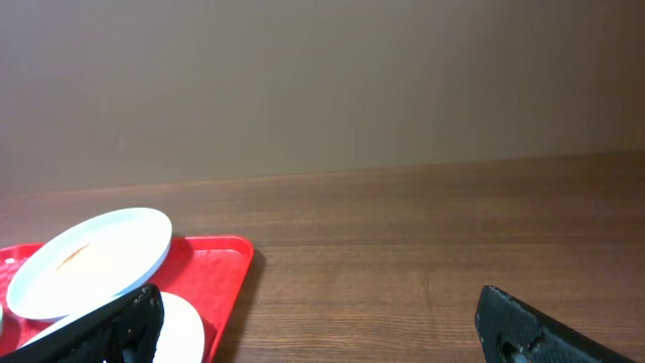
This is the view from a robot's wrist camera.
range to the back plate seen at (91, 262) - 42.4 cm
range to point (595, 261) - 34.0 cm
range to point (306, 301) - 33.6 cm
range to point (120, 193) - 64.4 cm
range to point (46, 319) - 32.3 cm
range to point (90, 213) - 57.9 cm
